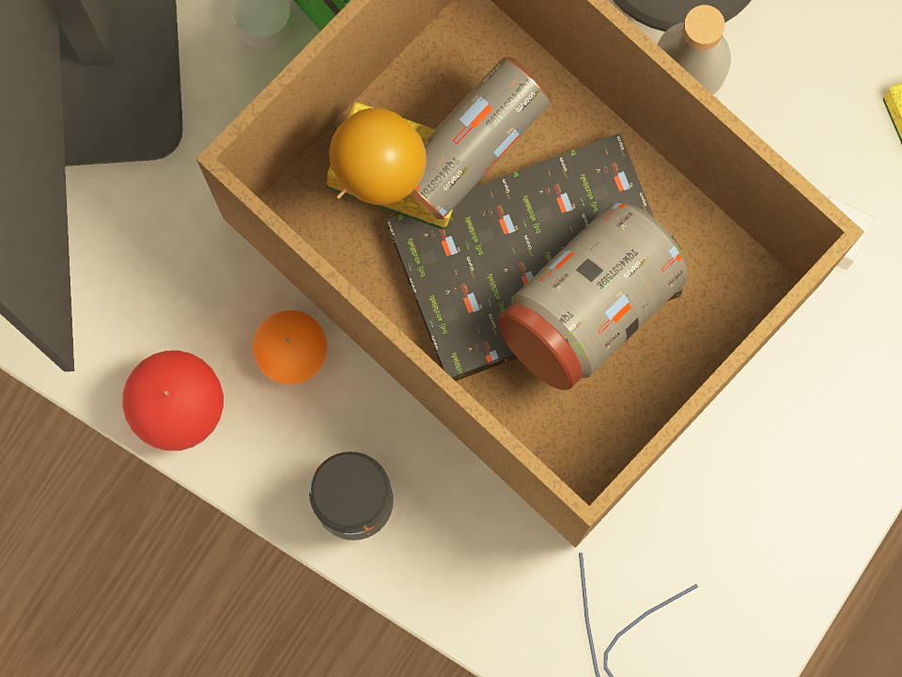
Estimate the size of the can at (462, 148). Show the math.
True span ≈ 13.5 cm
Opposite edges: (415, 199), (532, 73)
Span in the image = √((532 - 415)² + (199 - 73)²) = 172 px
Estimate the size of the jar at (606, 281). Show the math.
True span ≈ 15.5 cm
Opposite edges: (523, 363), (663, 227)
Span in the image = √((663 - 523)² + (363 - 227)²) = 195 px
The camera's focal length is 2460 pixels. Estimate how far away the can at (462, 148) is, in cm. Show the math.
Distance = focal length × true span / span in the image = 2460 × 13.5 / 172 = 193.1 cm
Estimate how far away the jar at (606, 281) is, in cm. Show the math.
Distance = focal length × true span / span in the image = 2460 × 15.5 / 195 = 195.5 cm
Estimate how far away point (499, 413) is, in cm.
202.1
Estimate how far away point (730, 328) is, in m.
2.032
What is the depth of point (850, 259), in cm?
200.3
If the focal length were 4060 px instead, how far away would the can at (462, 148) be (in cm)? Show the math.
Distance = focal length × true span / span in the image = 4060 × 13.5 / 172 = 318.7 cm
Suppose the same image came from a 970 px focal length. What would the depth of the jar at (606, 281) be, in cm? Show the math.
Distance = focal length × true span / span in the image = 970 × 15.5 / 195 = 77.1 cm
